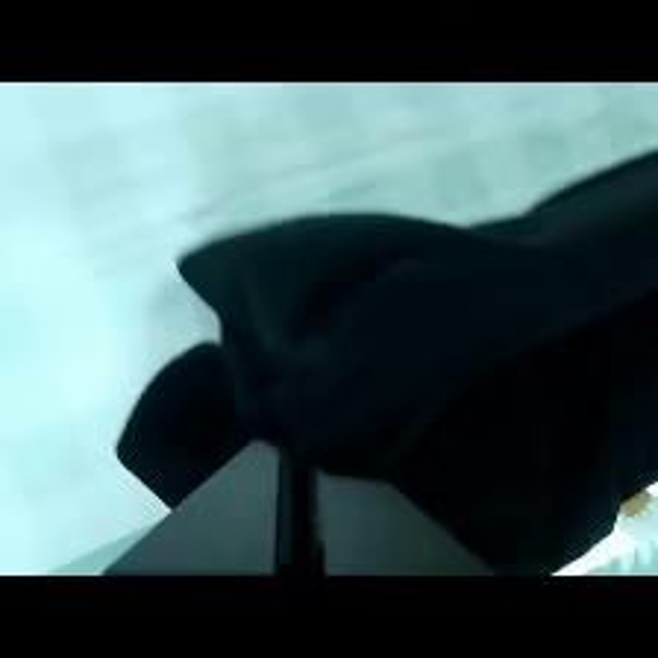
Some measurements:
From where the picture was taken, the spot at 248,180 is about forty-four centimetres away.
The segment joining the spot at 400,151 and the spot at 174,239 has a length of sixteen centimetres.
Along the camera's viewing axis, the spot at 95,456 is forty-one centimetres out.
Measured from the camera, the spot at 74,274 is forty-one centimetres away.
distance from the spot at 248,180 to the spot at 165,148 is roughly five centimetres
